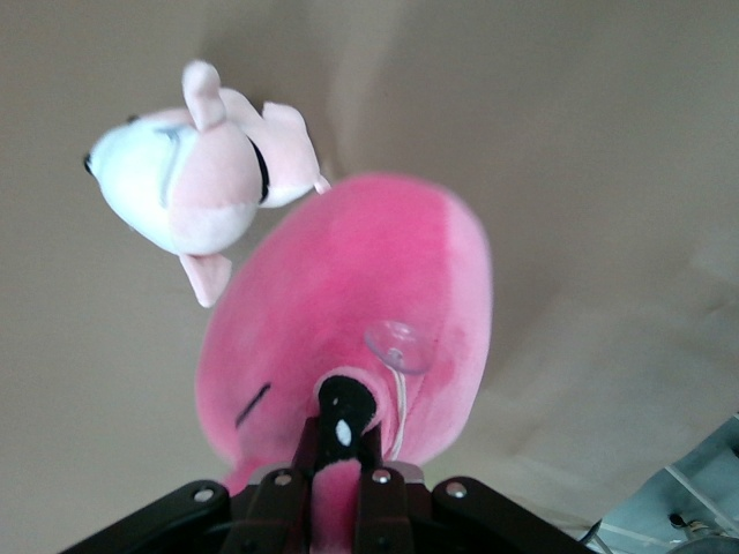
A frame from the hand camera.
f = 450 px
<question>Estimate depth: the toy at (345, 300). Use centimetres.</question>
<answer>Around 19.5 cm.</answer>
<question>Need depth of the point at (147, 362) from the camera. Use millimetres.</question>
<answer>It's 570 mm away.</answer>
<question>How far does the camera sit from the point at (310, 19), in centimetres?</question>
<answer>That's 38.3 cm.</answer>
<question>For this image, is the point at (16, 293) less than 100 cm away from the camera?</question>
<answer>Yep</answer>
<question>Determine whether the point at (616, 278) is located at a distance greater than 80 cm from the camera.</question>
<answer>Nope</answer>
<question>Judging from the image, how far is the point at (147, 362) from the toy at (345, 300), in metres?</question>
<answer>My estimate is 0.477 m.</answer>
